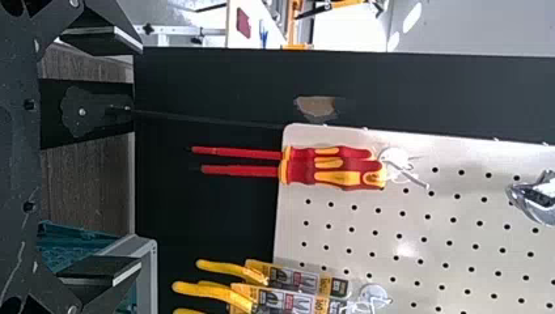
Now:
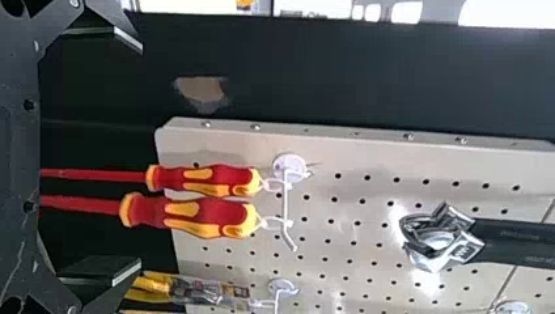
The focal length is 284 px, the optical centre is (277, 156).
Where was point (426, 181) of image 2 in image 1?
[516, 177]
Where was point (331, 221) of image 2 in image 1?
[428, 217]
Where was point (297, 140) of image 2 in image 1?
[401, 136]
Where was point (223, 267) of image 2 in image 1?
[317, 267]
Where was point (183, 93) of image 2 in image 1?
[300, 108]
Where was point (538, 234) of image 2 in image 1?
out of view
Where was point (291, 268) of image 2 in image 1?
[385, 272]
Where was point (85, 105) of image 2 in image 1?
[219, 116]
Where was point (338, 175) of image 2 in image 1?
[435, 169]
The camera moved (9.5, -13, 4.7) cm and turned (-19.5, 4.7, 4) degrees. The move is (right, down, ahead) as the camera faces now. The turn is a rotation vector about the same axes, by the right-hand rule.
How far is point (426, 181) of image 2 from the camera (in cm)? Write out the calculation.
Match in image 1: (516, 177)
Lens distortion: small
With the camera's turn undone = (516, 177) rotated by (19.5, -4.7, -4) degrees = (485, 64)
Disparity in y = 64 - 181 = -117 px
Pixels from centre = 64 - 156 = -92 px
Depth = (focal length * move down - pixels from centre * move ahead) / disparity = (284 * (-13) - (-92) * 4.7) / (-117) = (-3692 - (-432.4)) / (-117) = -3259.6 / (-117) = 27.9 cm
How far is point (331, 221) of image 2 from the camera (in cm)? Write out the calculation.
Match in image 1: (428, 217)
Lens distortion: small
With the camera's turn undone = (428, 217) rotated by (19.5, -4.7, -4) degrees = (398, 109)
Disparity in y = 109 - 221 = -112 px
Pixels from centre = 109 - 156 = -47 px
Depth = (focal length * move down - pixels from centre * move ahead) / disparity = (284 * (-13) - (-47) * 4.7) / (-112) = (-3692 - (-220.9)) / (-112) = -3471.1 / (-112) = 31.0 cm
